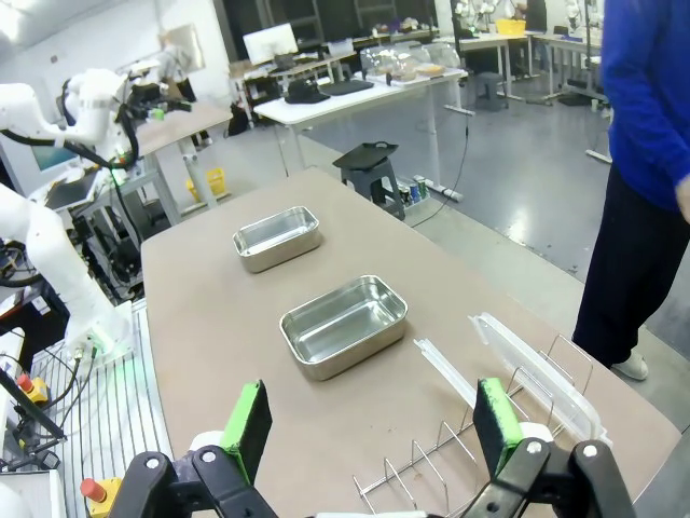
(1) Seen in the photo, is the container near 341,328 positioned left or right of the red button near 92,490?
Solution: right
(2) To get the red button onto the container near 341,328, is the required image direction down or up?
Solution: up
